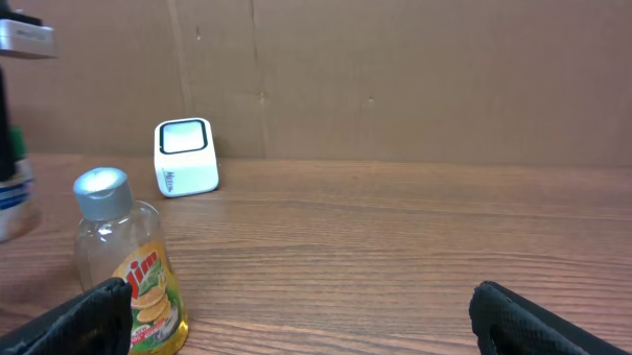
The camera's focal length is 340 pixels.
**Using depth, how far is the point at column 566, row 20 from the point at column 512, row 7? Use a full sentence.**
The 3D distance between the point at column 566, row 20 and the point at column 512, row 7 comes to 8.1 centimeters.

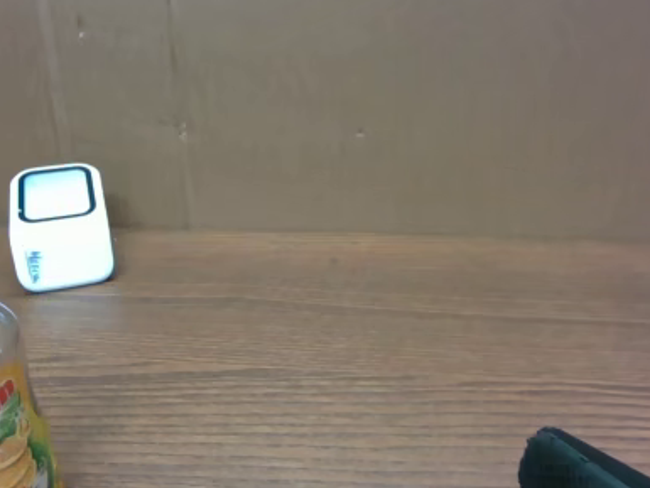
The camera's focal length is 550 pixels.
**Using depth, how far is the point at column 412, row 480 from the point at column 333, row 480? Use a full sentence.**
The 3D distance between the point at column 412, row 480 and the point at column 333, row 480 comes to 4.6 centimeters.

